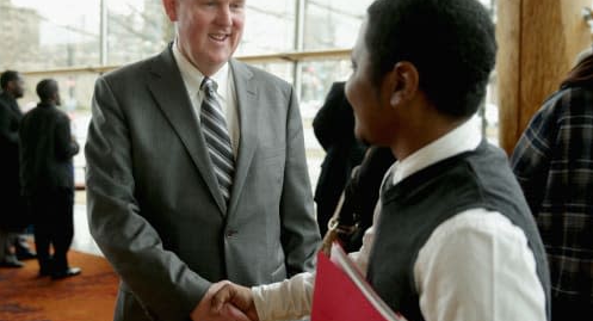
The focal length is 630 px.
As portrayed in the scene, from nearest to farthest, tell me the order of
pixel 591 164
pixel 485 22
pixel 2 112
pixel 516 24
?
pixel 485 22 < pixel 591 164 < pixel 516 24 < pixel 2 112

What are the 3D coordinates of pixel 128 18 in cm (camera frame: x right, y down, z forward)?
(-207, -175, 786)

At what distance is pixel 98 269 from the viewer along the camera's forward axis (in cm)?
583

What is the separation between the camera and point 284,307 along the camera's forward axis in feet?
4.02

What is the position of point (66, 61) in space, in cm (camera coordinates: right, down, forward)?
(-302, -130, 841)

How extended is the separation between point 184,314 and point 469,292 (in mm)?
835

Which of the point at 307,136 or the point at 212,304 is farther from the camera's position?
the point at 307,136

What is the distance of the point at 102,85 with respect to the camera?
1.49 meters

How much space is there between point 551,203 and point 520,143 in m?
0.25

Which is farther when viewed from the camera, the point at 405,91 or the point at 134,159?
the point at 134,159

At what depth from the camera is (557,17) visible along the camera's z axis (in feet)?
9.59

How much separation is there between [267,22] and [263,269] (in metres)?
4.76

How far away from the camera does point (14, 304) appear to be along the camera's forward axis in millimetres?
4715

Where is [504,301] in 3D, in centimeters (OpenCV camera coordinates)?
(22, 15, 64)

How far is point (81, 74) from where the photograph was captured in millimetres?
8069

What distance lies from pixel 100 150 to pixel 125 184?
94 millimetres

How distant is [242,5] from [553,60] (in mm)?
1925

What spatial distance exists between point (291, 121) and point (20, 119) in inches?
180

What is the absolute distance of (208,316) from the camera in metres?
1.34

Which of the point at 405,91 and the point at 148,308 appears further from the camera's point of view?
the point at 148,308

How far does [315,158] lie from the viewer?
5757mm

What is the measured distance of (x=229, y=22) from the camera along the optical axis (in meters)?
1.53

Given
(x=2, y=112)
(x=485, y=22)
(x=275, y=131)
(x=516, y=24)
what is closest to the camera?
(x=485, y=22)
